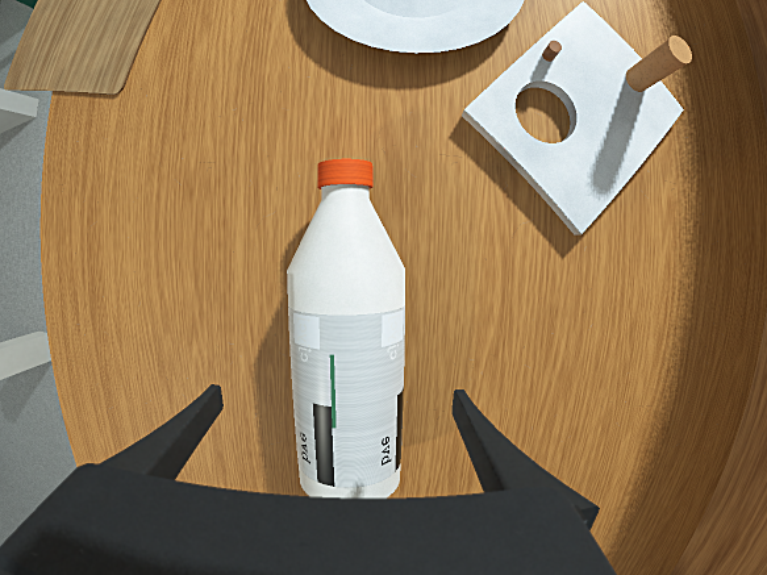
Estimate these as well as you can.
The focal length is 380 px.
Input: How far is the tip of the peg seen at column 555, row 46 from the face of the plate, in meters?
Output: 0.015 metres
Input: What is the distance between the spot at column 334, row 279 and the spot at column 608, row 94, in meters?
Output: 0.214 metres
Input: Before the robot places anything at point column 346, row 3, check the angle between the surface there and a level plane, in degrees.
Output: 21°
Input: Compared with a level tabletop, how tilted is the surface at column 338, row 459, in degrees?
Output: 0°
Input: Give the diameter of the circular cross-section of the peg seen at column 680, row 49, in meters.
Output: 0.018 metres
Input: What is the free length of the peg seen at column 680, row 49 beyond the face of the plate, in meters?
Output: 0.056 metres
